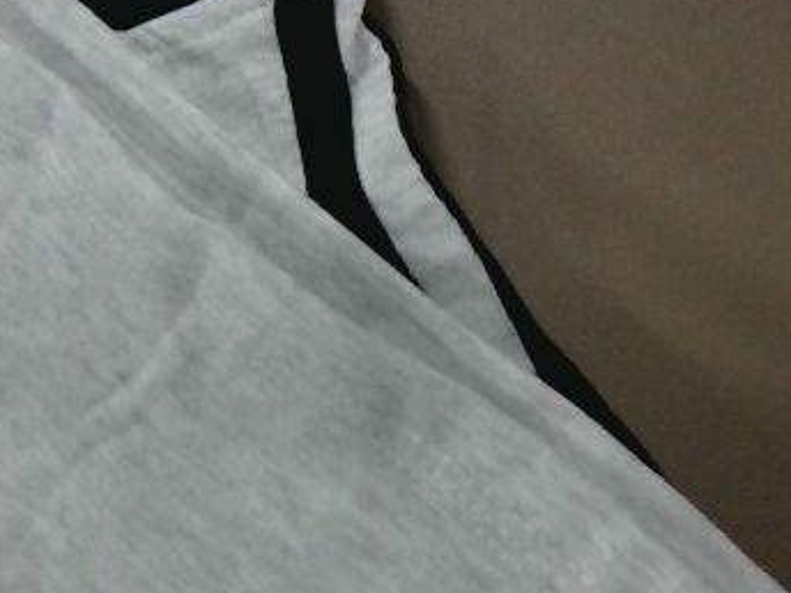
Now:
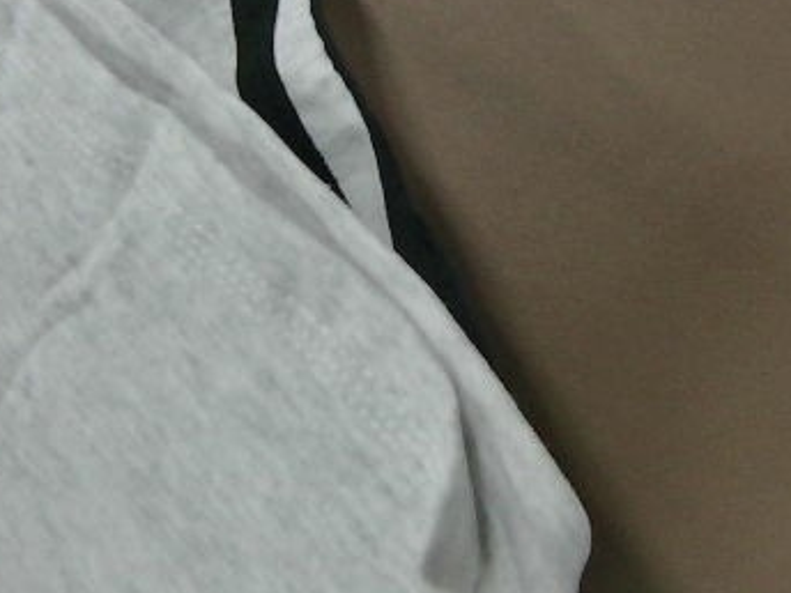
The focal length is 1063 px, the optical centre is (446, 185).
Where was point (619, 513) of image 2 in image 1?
out of view
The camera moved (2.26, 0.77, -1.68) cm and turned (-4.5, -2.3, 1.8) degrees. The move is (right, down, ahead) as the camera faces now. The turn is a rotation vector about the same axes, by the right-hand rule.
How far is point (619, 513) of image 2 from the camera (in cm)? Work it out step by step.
Match in image 1: out of view, so can't triangulate
Depth by eye ≈ 20.6 cm
